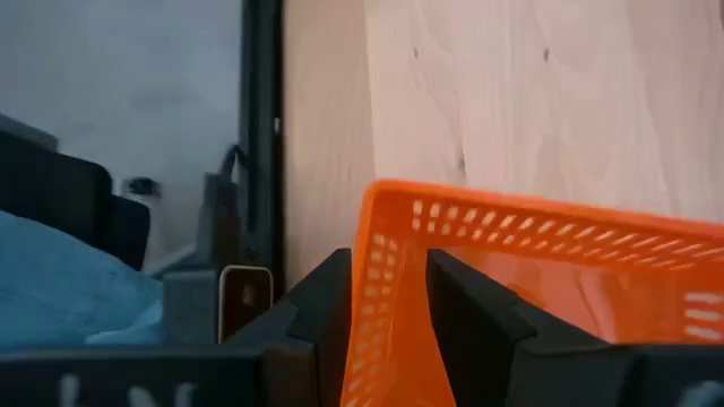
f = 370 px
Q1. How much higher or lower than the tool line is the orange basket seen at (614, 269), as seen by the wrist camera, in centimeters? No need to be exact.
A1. 3 down

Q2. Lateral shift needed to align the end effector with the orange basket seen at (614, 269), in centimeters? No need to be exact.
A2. 11 right

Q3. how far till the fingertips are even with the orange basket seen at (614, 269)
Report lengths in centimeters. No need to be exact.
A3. 6

